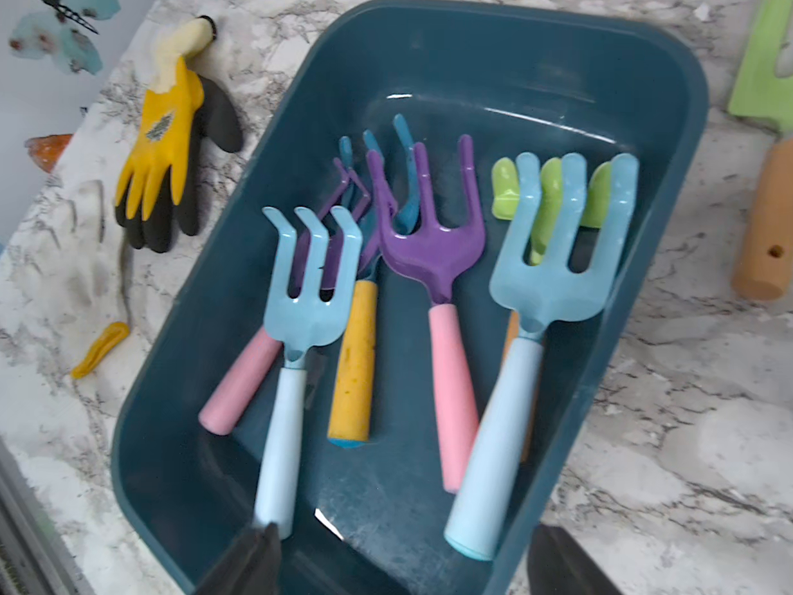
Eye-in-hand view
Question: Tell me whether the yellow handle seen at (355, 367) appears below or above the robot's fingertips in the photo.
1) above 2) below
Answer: 1

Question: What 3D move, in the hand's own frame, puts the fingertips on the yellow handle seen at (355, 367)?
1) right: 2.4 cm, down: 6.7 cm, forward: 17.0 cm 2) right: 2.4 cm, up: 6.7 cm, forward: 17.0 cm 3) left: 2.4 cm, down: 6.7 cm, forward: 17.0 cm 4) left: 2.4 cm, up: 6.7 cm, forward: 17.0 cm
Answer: 3

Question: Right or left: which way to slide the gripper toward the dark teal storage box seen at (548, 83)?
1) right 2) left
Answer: 1

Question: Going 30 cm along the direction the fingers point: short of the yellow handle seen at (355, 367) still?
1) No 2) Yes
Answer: 1

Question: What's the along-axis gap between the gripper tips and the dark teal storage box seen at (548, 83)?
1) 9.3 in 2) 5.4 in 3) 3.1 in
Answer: 1

